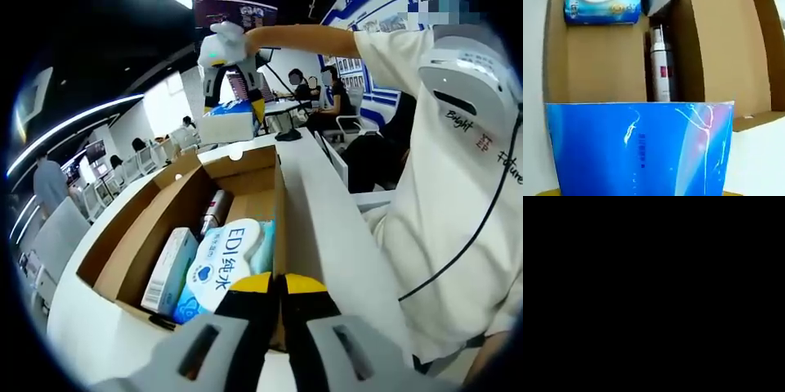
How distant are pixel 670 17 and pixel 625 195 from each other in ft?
0.764

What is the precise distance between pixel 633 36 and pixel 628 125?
0.209m

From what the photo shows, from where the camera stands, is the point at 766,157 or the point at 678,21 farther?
the point at 766,157

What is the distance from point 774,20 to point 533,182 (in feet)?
1.483

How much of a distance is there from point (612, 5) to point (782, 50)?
0.254m

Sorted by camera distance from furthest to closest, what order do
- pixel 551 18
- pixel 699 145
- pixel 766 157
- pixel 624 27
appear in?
pixel 766 157 → pixel 624 27 → pixel 551 18 → pixel 699 145

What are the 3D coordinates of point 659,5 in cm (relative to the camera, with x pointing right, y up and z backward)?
(1.0, 12.8, -23.4)

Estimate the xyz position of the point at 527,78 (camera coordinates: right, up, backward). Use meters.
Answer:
(-0.181, 0.031, -0.221)

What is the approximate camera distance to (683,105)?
84 millimetres

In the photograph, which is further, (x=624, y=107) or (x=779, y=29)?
(x=779, y=29)

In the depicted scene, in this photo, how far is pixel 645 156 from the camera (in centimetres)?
7.8

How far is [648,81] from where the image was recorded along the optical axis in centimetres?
26.2

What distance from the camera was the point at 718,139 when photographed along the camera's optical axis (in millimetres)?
83

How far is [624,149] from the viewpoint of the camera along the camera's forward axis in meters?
0.078

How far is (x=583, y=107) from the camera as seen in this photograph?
8.0 centimetres

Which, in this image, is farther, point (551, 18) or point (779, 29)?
point (779, 29)

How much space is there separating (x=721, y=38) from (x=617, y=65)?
14.3cm

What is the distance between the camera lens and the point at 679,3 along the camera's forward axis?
215 mm

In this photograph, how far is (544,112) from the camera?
226mm

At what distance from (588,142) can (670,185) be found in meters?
0.041

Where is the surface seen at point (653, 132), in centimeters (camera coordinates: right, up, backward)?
(0.0, -1.5, -8.1)

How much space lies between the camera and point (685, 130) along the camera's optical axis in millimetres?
82

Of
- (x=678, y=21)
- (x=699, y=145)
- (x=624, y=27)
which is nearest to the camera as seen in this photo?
(x=699, y=145)
